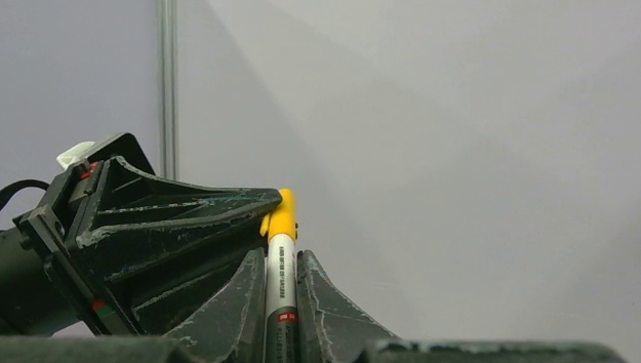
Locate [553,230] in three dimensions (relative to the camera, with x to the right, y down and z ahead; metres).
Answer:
(0.357, 0.076, 0.706)

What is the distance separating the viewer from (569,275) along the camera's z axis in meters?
0.70

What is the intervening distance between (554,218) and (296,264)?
0.67 m

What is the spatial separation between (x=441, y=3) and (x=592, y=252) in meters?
0.46

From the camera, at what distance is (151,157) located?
38.68 inches

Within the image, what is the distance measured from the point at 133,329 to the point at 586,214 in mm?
695

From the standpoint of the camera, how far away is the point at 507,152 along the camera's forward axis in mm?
730

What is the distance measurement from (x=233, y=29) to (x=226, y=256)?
2.768 ft

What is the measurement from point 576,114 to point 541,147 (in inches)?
2.56

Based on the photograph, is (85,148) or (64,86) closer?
(85,148)

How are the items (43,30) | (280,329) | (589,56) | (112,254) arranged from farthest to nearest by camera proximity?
(43,30) → (589,56) → (112,254) → (280,329)

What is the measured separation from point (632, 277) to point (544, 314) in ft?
0.43

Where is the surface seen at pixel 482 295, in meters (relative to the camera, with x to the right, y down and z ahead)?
(0.269, 0.192, 0.751)

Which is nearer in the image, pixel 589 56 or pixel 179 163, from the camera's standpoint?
pixel 589 56

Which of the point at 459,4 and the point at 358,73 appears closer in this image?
the point at 459,4

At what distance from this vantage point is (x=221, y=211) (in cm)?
18.5

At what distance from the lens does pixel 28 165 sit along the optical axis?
0.71 m

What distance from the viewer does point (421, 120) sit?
78.5cm

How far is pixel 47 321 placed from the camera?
0.19 metres

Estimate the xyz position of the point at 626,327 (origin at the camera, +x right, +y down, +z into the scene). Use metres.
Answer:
(0.448, 0.216, 0.671)

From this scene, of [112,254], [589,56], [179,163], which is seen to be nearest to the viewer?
[112,254]

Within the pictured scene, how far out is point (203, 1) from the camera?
971mm

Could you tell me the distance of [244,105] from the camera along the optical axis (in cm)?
93.4
